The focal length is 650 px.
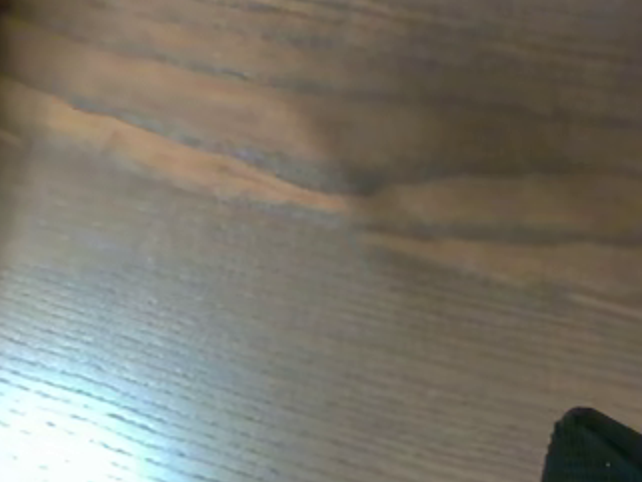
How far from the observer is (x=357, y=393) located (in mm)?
245

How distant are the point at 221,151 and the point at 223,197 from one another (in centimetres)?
1.8

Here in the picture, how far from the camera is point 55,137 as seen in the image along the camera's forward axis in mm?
247

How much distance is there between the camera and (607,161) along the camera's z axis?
9.92 inches

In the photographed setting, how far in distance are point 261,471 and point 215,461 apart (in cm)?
1.8

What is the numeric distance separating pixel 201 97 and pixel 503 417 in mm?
162

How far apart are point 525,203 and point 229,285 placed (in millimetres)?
112

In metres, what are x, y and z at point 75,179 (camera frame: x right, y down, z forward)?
(-0.098, -0.025, 0.246)

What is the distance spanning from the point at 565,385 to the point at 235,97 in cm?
15.9

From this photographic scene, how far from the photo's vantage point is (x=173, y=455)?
9.52 inches

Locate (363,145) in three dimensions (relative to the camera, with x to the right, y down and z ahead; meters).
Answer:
(0.015, -0.036, 0.250)

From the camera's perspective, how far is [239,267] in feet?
0.808

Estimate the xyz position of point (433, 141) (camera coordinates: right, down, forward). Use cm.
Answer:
(4.0, -3.7, 25.1)

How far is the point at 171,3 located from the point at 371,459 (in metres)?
0.191

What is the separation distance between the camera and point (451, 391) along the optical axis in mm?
246

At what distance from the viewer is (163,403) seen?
0.796ft

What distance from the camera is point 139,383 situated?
0.797 ft

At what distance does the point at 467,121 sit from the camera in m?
0.251
